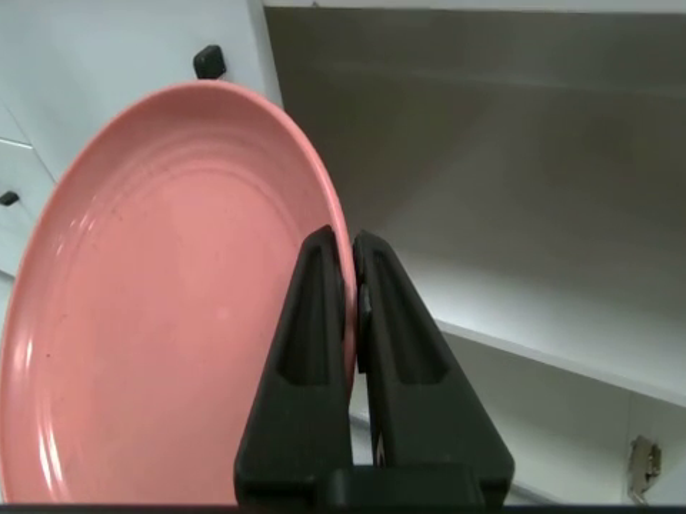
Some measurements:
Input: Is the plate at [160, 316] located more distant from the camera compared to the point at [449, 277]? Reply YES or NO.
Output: NO.
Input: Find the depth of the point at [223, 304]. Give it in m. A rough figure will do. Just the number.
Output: 0.15
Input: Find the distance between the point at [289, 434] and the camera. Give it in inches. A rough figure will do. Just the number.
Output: 3
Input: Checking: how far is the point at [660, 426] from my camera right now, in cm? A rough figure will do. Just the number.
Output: 51
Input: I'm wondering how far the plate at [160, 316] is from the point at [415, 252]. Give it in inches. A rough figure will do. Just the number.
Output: 15
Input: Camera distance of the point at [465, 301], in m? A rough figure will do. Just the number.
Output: 0.47
